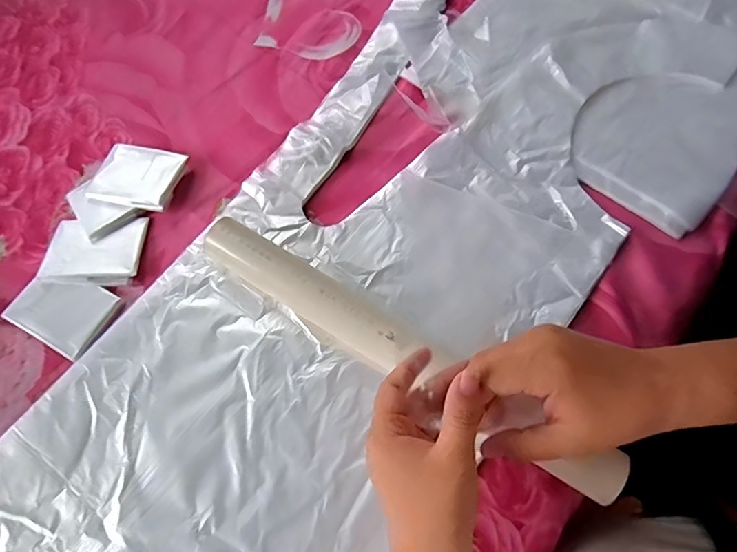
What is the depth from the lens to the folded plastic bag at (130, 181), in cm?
45.6
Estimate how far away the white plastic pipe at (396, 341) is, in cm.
36.9
